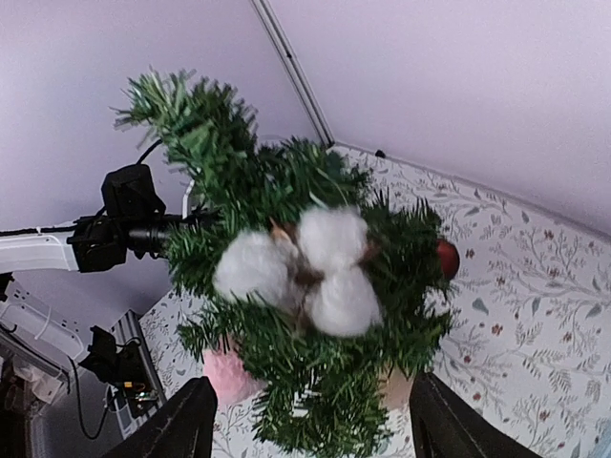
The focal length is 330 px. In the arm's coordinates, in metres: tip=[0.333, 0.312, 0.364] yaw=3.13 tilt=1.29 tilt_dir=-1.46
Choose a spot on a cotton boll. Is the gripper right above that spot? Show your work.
Cotton boll: at (310, 269)
Where the gripper would land: below the picture
Gap right in the picture ~ -0.007 m
Gap up in the picture ~ 0.069 m
Picture right, in the arm's axes = (cos(yaw), sin(yaw)) = (cos(3.13), sin(3.13)) = (-1.000, 0.012)
Picture up, in the arm's axes = (-sin(yaw), cos(yaw)) = (-0.012, -1.000)
Move = gap right * picture right + gap up * picture up = -0.007 * (-1.000, 0.012) + 0.069 * (-0.012, -1.000) = (0.006, -0.069) m
Goal = tip + move = (0.333, 0.312) + (0.006, -0.069) = (0.339, 0.243) m
Distance to move = sqrt(0.006**2 + (-0.069)**2) = 0.069 m
Lined up (within 0.02 m)? 0.069 >= 0.02, so no
